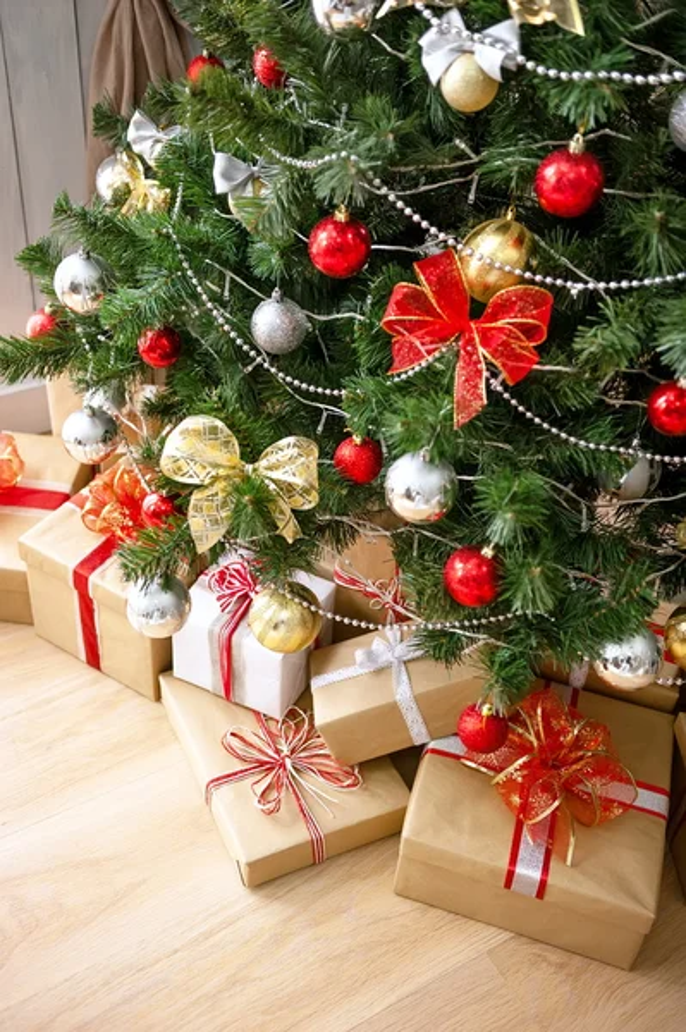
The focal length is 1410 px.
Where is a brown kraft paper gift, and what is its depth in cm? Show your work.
Pixel: (578, 891)
Opposite edges: (399, 860), (664, 840)
Size in the image = √((664 − 399)² + (860 − 840)²) = 266 px
Physical size ≈ 29.5 cm
Distance = focal length × physical size / size in the image = 1410 × 29.5 / 266 = 156.4 cm
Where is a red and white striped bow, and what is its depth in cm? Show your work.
Pixel: (286, 767)
Opposite edges: (229, 728), (334, 802)
Size in the image = √((334 − 229)² + (802 − 728)²) = 128 px
Physical size ≈ 15.3 cm
Distance = focal length × physical size / size in the image = 1410 × 15.3 / 128 = 168.5 cm
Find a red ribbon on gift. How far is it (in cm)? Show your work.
Pixel: (554, 783)
Opposite edges: (511, 718), (588, 824)
Size in the image = √((588 − 511)² + (824 − 718)²) = 131 px
Physical size ≈ 14.8 cm
Distance = focal length × physical size / size in the image = 1410 × 14.8 / 131 = 159.3 cm
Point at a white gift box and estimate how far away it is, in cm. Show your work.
Pixel: (246, 652)
Opposite edges: (174, 647), (329, 644)
Size in the image = √((329 − 174)² + (647 − 644)²) = 155 px
Physical size ≈ 19.0 cm
Distance = focal length × physical size / size in the image = 1410 × 19.0 / 155 = 172.8 cm
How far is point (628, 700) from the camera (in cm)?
172.4
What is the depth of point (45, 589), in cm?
187.6
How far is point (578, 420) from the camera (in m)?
1.310
